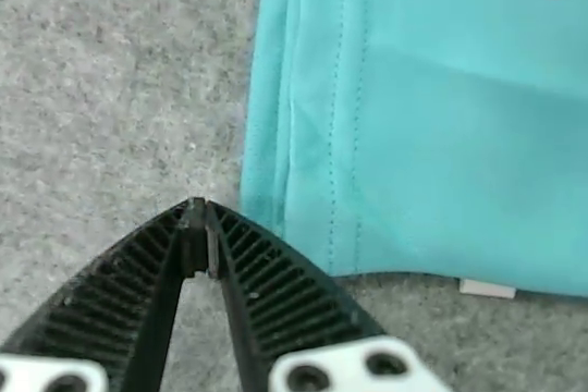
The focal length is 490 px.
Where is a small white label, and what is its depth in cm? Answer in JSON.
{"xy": [485, 288], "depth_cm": 13.2}
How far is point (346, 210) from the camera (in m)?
0.124
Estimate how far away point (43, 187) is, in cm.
14.0
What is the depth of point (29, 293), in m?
0.142
